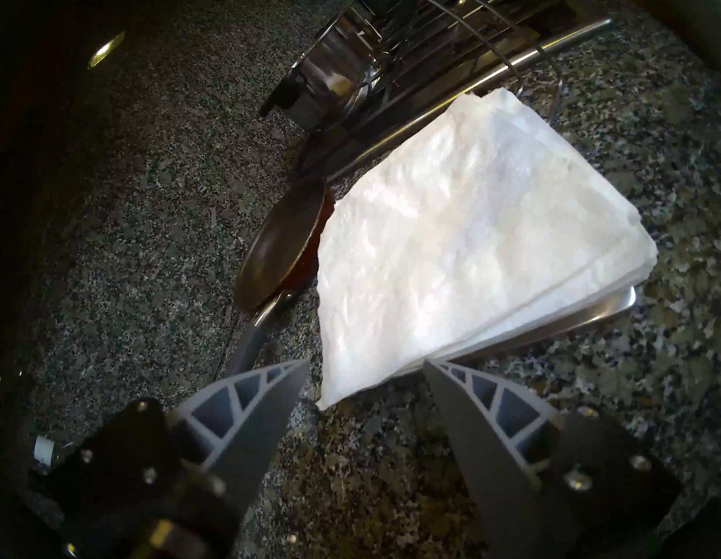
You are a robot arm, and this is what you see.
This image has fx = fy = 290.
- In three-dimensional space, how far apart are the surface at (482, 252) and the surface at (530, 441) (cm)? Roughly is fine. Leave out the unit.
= 8
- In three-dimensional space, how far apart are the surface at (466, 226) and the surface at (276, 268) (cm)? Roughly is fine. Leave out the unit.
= 31
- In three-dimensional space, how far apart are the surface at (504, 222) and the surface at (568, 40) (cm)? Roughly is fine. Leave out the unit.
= 24
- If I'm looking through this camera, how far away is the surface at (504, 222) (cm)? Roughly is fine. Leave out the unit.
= 13
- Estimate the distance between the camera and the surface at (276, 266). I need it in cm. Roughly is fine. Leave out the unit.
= 40
